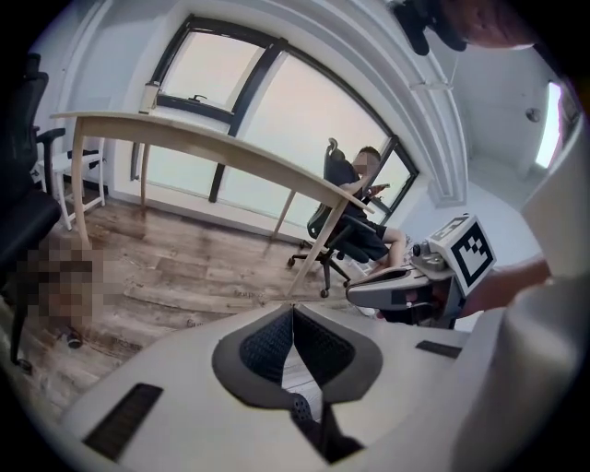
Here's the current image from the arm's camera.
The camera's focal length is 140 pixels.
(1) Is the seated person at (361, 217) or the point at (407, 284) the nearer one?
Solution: Should be the point at (407, 284).
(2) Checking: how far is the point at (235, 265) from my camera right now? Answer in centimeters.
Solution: 92.2 centimeters.
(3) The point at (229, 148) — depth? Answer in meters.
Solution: I'd estimate 0.337 meters.
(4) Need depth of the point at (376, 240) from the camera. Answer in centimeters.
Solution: The depth is 94.0 centimeters.
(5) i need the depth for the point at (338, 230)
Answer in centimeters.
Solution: Estimated at 100.9 centimeters.
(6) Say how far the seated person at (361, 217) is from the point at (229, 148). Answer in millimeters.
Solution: ~999 millimeters
